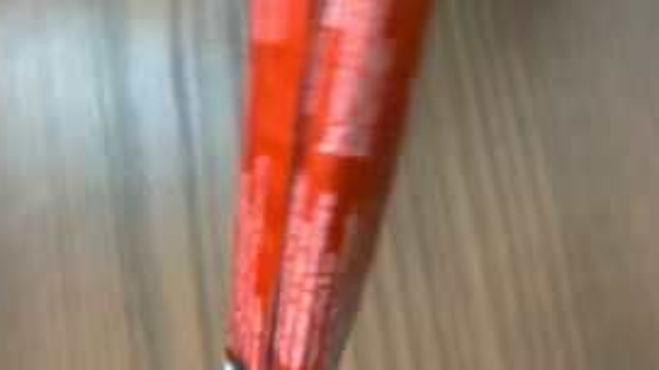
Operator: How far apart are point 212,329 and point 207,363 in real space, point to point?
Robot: approximately 1.1 cm
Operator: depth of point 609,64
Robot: approximately 22.8 cm
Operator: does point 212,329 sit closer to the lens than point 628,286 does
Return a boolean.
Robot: false
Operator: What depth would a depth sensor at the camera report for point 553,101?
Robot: approximately 23.2 cm
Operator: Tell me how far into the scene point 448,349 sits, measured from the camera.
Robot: approximately 23.6 cm
